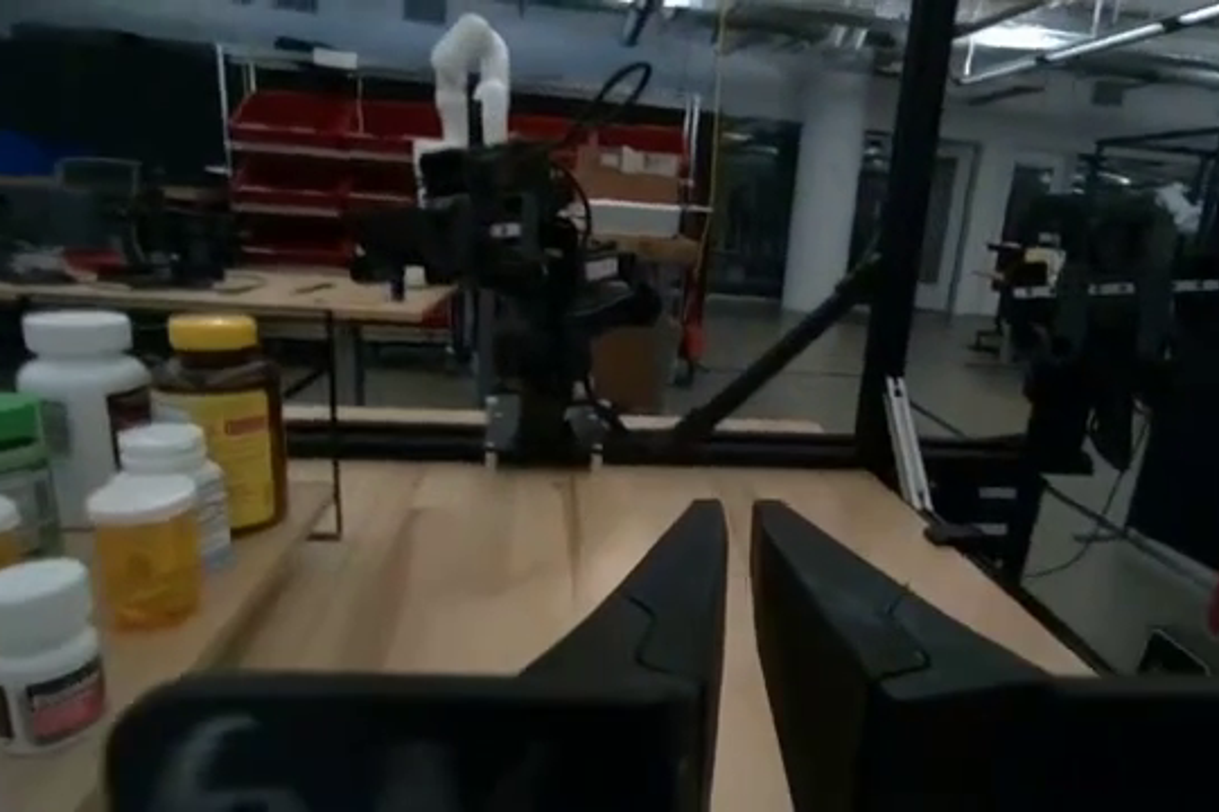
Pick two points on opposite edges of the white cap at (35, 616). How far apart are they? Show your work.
True size ≈ 3.3 cm
Endpoints: (25, 565), (41, 647)
Size in pixels = sqrt((41 - 25)^2 + (647 - 565)^2) = 84 px
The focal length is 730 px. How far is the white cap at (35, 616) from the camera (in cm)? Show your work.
Distance from the camera = focal length * true size / size in pixels = 730 * 3.3 / 84 = 28.7 cm
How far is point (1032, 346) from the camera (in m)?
0.789
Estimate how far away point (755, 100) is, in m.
4.805
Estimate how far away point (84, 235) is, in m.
2.721
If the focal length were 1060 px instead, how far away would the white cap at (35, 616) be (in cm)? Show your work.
Distance from the camera = focal length * true size / size in pixels = 1060 * 3.3 / 84 = 41.6 cm
